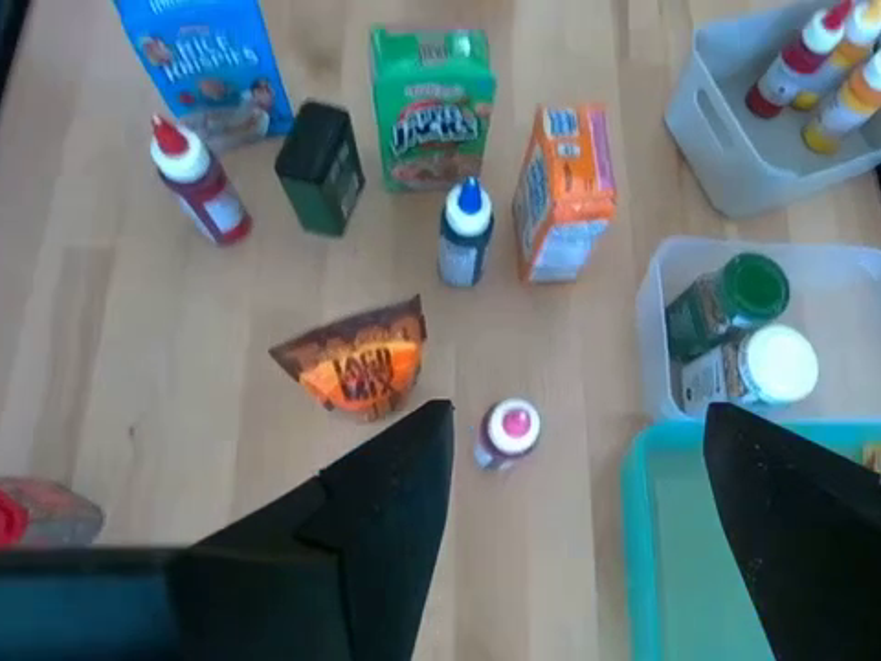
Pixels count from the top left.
my fingertips and the blue-capped bottle: how far apart (mm)? Format: JSON
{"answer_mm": 270}
my fingertips and the red container seen at (4, 511): how far apart (mm)? Format: JSON
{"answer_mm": 324}
my fingertips and the teal tray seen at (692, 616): how far apart (mm)? Format: JSON
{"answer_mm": 353}
my fingertips and the dark green box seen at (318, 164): how far apart (mm)? Format: JSON
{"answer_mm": 316}
